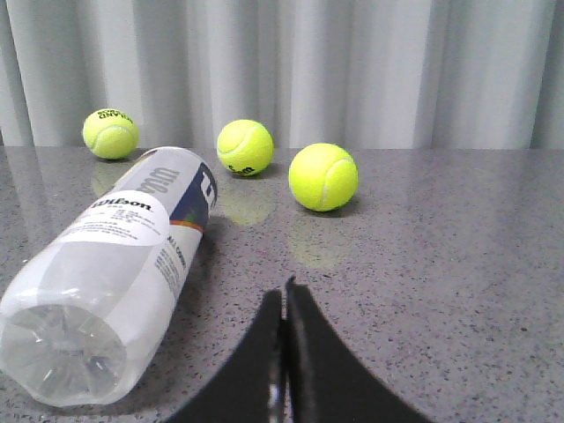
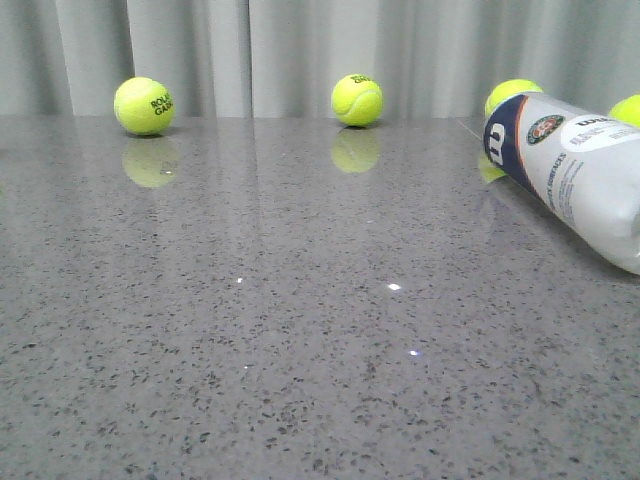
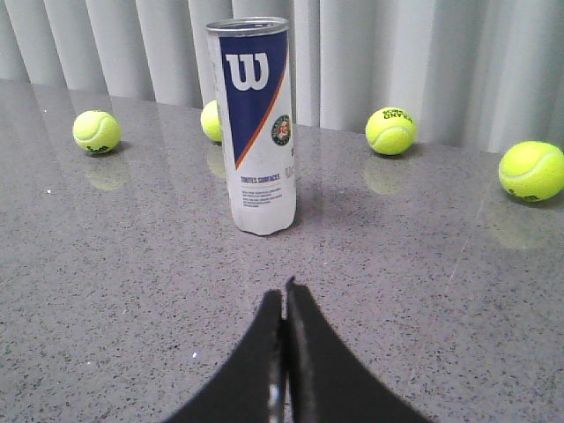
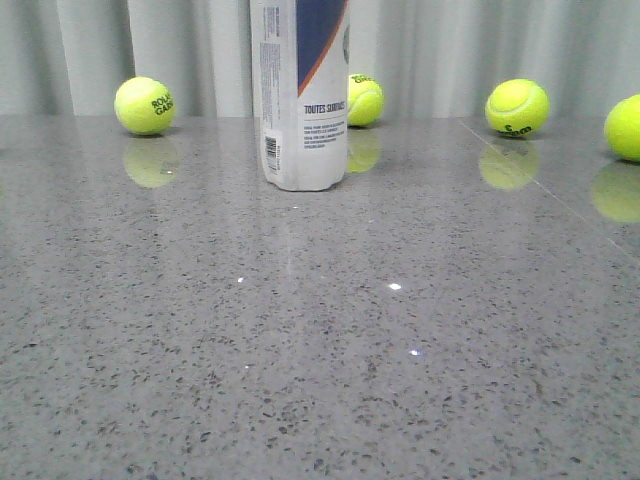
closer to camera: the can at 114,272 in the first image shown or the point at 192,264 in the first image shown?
The can at 114,272 in the first image shown.

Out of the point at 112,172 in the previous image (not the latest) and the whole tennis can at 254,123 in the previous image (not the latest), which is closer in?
The whole tennis can at 254,123 in the previous image (not the latest).

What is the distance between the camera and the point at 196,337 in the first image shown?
Approx. 25.8 cm.

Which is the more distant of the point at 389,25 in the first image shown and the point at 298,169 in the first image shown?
The point at 389,25 in the first image shown.

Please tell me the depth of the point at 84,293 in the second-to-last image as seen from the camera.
Approx. 40.2 cm.

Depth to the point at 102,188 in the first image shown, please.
Approx. 49.3 cm.

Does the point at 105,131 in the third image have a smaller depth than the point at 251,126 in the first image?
No.

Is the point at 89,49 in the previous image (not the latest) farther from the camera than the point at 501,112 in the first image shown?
Yes.

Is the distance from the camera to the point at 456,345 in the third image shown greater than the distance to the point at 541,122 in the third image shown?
No.

